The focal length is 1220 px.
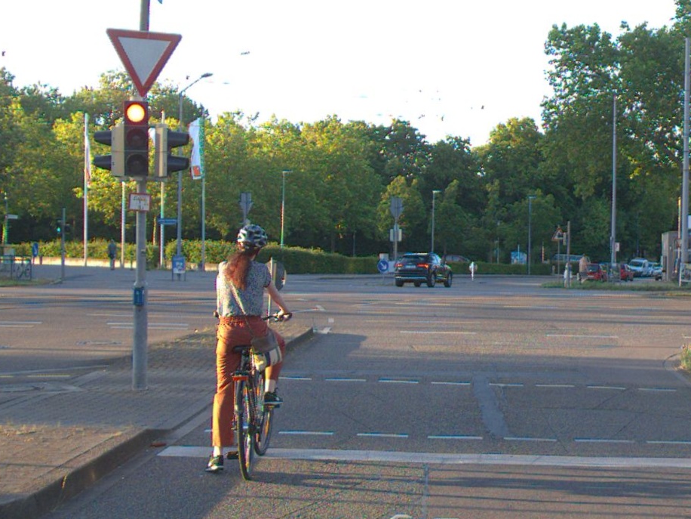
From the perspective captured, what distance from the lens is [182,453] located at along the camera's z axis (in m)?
10.1

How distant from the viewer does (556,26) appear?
68.4 metres

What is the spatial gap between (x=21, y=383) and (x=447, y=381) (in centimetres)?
527

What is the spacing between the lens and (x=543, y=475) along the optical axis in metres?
9.09

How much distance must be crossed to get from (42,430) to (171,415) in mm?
2019

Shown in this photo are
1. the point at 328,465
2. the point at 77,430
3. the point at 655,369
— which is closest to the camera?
the point at 328,465

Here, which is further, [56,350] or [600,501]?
[56,350]

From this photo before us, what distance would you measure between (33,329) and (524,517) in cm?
1827

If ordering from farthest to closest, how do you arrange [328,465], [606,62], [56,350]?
[606,62], [56,350], [328,465]

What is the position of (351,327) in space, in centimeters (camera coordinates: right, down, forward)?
(13, 138, 2621)

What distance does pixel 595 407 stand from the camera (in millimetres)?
13570

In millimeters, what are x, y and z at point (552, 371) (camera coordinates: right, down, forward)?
(3005, 1551, 17530)

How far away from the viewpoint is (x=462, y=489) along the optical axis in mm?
8609

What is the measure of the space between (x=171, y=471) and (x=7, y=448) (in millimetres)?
1227

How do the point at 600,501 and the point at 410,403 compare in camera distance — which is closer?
the point at 600,501

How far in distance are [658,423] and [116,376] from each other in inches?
277

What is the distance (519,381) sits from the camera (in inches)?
630

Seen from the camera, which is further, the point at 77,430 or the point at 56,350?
the point at 56,350

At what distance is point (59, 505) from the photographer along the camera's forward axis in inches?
310

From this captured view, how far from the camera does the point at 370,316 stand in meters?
29.8

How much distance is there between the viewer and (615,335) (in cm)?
2514

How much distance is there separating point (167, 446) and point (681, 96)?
5841 centimetres

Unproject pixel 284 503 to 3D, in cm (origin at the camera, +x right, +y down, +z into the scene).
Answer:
(-40, 152, 809)
